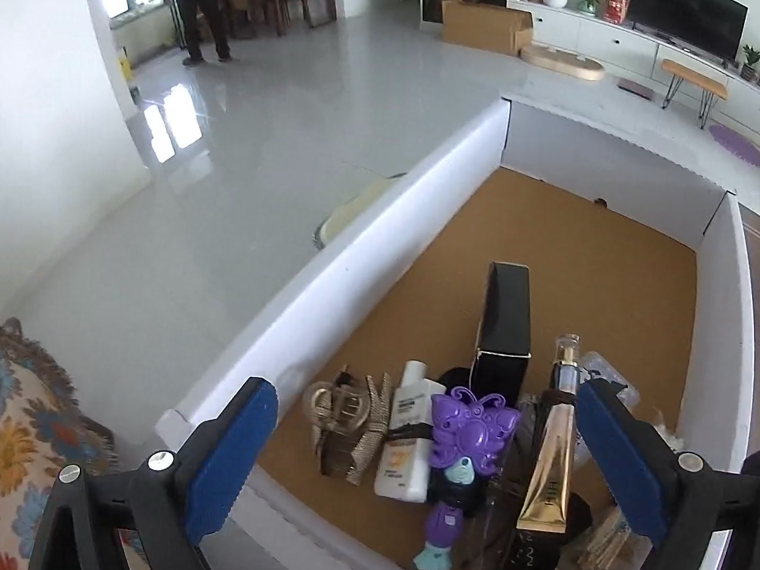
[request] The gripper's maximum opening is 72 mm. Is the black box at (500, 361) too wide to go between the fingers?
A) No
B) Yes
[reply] A
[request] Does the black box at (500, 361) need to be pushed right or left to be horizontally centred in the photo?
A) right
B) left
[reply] B
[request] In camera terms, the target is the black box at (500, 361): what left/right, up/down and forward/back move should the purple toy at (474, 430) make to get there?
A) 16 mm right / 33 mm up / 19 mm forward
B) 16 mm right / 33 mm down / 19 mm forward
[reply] A
